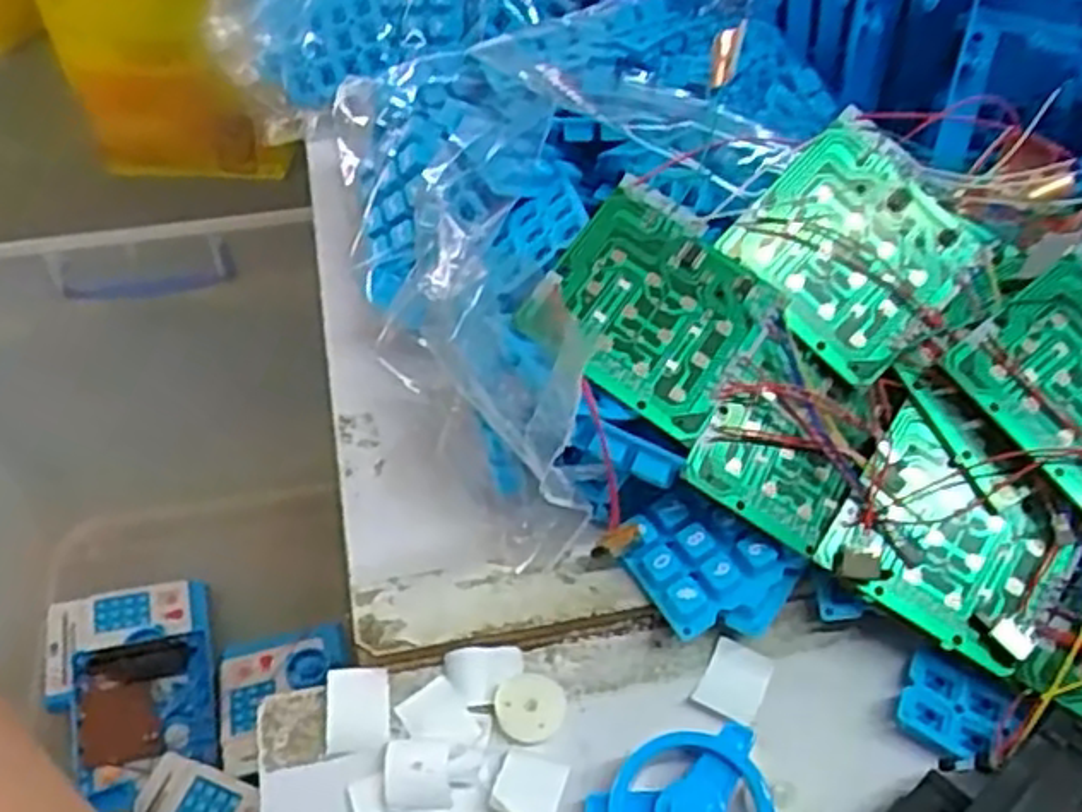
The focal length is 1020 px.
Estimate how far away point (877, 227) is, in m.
0.35
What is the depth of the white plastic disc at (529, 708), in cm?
33.6
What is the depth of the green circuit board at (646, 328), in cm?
34.6
